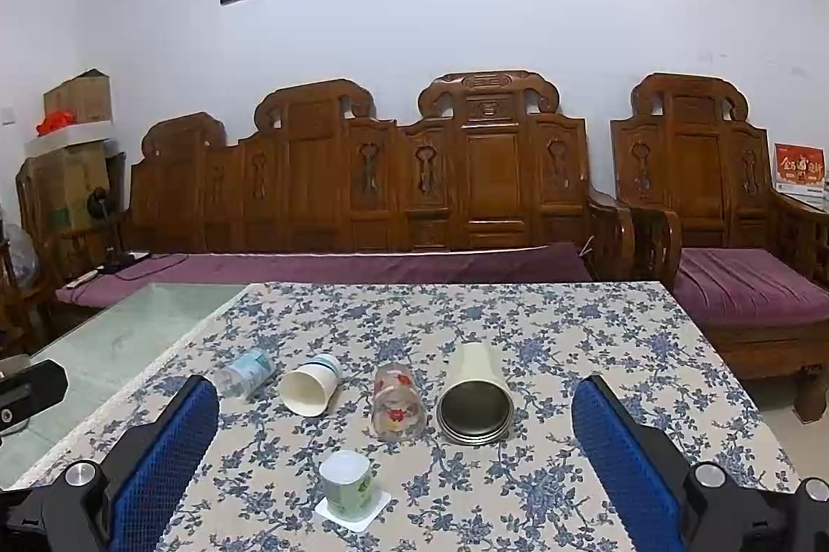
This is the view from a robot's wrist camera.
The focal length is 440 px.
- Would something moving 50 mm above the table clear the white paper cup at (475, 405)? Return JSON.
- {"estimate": false}
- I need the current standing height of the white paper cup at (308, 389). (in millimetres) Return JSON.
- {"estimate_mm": 63}
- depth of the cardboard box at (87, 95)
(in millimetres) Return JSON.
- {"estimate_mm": 1805}
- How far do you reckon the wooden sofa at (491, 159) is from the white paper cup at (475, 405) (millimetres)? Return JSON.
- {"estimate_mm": 1197}
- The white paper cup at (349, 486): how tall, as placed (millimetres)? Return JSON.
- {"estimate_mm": 61}
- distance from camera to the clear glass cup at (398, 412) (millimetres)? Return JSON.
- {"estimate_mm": 560}
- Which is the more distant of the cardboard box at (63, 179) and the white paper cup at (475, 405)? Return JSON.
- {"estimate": "cardboard box"}
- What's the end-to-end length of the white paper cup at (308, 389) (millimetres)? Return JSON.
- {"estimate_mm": 94}
